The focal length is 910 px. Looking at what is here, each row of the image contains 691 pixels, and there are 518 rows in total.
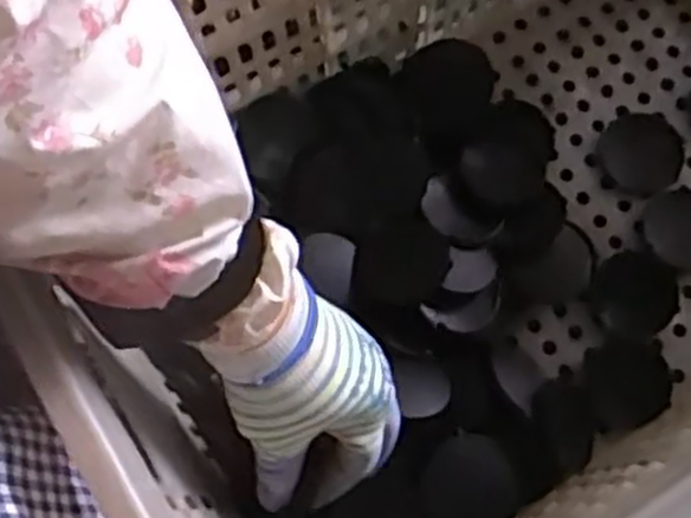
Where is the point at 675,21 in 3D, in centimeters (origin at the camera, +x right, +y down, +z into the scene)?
(25.7, -18.5, 70.4)

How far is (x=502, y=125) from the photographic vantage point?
664 millimetres

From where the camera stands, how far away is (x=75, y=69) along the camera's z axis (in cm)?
29.2

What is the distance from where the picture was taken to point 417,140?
0.63 metres

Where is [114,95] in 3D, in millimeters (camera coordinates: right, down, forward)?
(-80, -57, 317)

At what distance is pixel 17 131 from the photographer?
287 millimetres

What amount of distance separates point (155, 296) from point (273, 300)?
0.06 m

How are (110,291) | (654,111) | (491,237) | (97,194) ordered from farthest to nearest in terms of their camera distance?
(654,111)
(491,237)
(110,291)
(97,194)

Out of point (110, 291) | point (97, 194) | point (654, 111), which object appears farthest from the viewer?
point (654, 111)

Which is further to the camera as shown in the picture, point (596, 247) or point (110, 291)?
point (596, 247)

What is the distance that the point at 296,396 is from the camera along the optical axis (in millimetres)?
441

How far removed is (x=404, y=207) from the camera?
0.64m

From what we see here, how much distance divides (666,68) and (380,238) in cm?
26.1

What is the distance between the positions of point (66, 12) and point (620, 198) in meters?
0.48

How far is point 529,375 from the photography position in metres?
0.62

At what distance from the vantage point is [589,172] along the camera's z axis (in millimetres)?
673

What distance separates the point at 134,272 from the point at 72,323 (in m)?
0.11

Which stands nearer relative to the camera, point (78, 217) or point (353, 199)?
point (78, 217)

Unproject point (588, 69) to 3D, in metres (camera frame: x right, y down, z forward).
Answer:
(0.187, -0.146, 0.695)

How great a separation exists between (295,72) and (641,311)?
29.6cm

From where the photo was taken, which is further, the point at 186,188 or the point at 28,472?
the point at 28,472

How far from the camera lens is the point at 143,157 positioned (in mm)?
330

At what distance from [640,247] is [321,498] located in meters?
0.31
